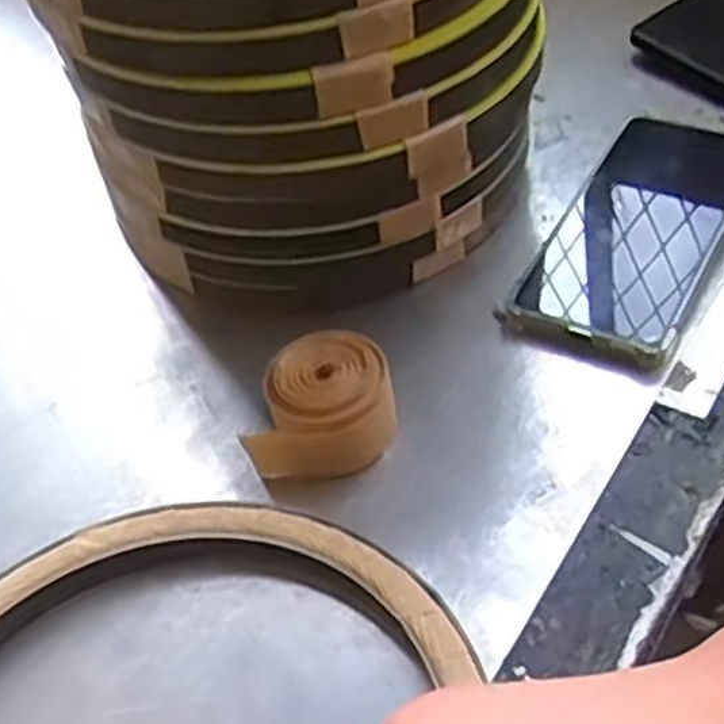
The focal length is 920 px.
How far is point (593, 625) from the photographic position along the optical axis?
12.96 inches

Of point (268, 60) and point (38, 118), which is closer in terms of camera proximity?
point (268, 60)

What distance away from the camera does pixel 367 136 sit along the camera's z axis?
388 millimetres

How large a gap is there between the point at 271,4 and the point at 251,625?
0.755 feet

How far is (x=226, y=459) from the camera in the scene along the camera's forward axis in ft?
1.323

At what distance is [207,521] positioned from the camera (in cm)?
36.5

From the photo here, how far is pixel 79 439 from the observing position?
42.9cm

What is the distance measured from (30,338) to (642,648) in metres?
0.327

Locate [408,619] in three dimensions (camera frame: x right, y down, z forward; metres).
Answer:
(0.016, 0.092, 0.323)

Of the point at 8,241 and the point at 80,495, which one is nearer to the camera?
the point at 80,495

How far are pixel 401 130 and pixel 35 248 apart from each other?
237 millimetres

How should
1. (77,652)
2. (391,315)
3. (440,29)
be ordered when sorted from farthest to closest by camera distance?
(391,315)
(440,29)
(77,652)

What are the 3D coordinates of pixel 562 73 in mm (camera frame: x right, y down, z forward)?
(122, -174, 567)

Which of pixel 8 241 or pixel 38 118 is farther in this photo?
pixel 38 118

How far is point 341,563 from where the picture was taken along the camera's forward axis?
342mm

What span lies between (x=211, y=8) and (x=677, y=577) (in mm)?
276

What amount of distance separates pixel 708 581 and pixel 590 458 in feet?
2.829

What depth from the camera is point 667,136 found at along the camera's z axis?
0.505 meters

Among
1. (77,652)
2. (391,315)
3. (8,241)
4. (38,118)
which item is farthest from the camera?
(38,118)

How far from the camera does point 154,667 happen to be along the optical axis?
0.337 meters

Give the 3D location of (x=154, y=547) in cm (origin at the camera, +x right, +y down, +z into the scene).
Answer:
(-8.0, 7.2, 36.3)

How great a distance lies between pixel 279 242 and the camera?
0.442 meters

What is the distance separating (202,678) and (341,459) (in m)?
0.104
